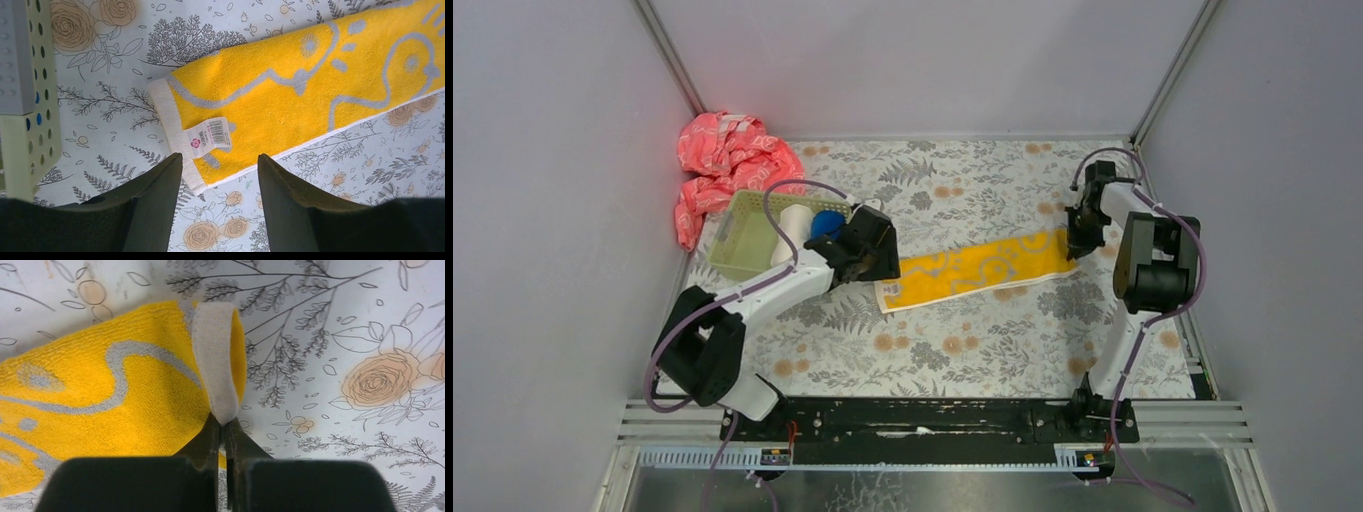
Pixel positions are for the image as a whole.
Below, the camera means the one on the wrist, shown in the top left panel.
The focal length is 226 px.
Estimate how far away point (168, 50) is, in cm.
19.6
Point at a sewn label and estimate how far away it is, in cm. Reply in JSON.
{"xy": [210, 137], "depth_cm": 21.3}
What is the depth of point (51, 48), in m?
0.168
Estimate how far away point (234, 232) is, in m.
0.265
